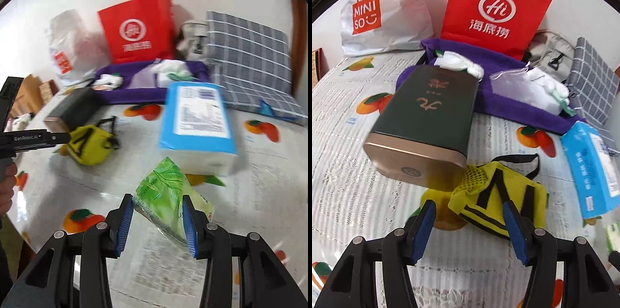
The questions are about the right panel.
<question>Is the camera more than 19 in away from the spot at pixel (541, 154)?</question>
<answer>no</answer>
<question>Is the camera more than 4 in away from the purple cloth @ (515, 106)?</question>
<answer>yes</answer>
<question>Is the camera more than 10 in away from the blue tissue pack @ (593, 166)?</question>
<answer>no</answer>
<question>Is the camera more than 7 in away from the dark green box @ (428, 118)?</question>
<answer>no</answer>
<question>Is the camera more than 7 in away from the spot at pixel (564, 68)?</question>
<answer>yes</answer>
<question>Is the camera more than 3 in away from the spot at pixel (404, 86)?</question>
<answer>yes</answer>
